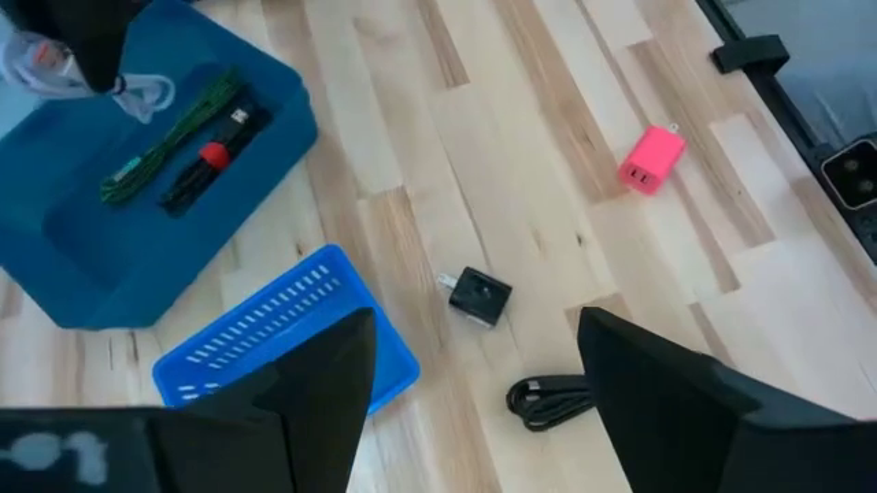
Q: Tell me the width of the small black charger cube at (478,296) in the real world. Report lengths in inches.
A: That'd be about 1.2 in.
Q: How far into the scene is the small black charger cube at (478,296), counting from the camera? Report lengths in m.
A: Roughly 0.321 m.
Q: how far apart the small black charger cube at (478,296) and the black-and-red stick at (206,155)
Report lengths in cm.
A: About 26.6 cm, straight-line.
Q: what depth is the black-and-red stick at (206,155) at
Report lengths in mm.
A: About 383 mm from the camera.
